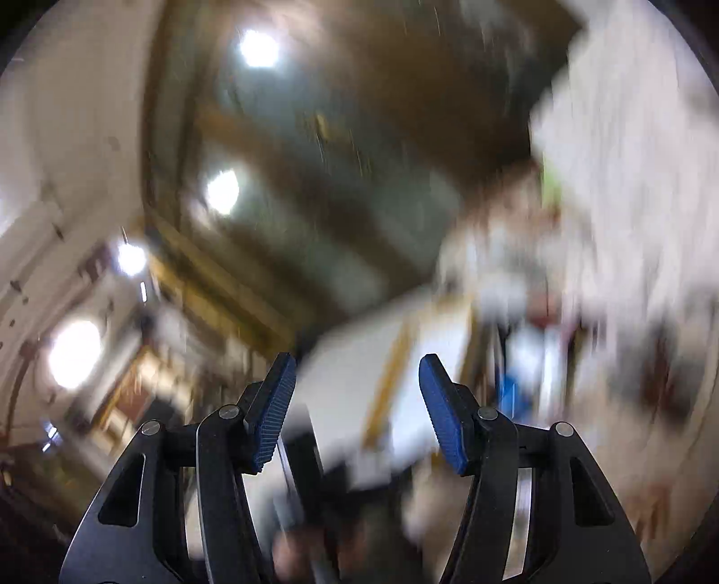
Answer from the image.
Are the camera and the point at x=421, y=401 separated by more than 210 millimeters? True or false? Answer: True
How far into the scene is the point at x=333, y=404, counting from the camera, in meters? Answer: Roughly 1.683 meters
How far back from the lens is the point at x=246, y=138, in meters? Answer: Roughly 1.351 meters
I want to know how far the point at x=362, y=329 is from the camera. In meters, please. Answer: Roughly 2.114 meters
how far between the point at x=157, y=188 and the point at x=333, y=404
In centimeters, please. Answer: Roughly 249.3 centimeters
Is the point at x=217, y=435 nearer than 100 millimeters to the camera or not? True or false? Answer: True
